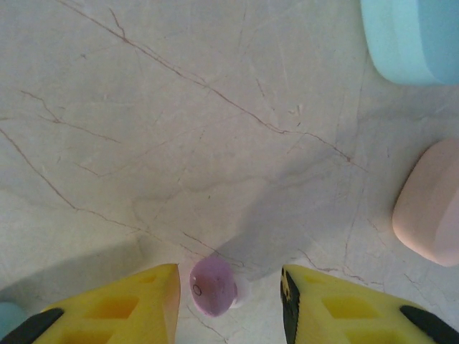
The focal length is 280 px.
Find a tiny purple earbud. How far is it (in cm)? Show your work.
Position in the image: (213, 286)
Endpoints: (204, 258), (221, 314)
Apparent size = sqrt((221 - 204)**2 + (314 - 258)**2) = 59 px
Physical size ~ 1.9 cm
Depth = focal length * physical size / apparent size = 280 * 1.9 / 59 = 9.0 cm
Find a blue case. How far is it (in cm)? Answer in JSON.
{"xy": [412, 36], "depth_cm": 8.7}
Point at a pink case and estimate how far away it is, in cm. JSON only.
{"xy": [430, 205], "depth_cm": 12.2}
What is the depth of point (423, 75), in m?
0.095
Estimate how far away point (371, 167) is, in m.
0.126
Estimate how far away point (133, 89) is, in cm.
8.2
